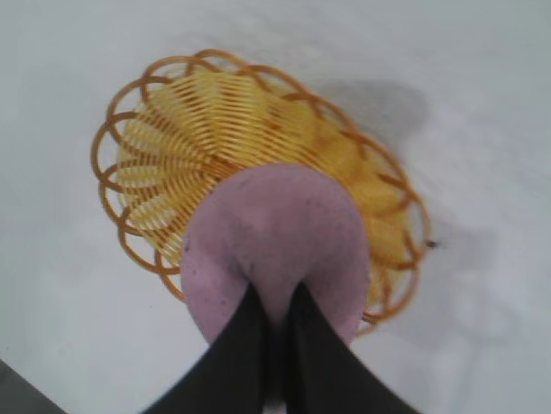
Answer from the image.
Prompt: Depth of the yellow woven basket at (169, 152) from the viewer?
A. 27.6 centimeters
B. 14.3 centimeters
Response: A. 27.6 centimeters

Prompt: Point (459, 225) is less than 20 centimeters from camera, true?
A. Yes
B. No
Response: B. No

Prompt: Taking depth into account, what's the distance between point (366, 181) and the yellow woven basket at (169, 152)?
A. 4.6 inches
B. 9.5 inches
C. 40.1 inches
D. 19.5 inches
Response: A. 4.6 inches

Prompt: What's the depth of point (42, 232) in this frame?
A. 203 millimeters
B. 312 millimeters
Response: B. 312 millimeters

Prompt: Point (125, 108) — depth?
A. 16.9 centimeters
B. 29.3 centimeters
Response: B. 29.3 centimeters

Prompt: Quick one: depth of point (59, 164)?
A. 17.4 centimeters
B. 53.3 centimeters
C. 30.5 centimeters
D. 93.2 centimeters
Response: C. 30.5 centimeters

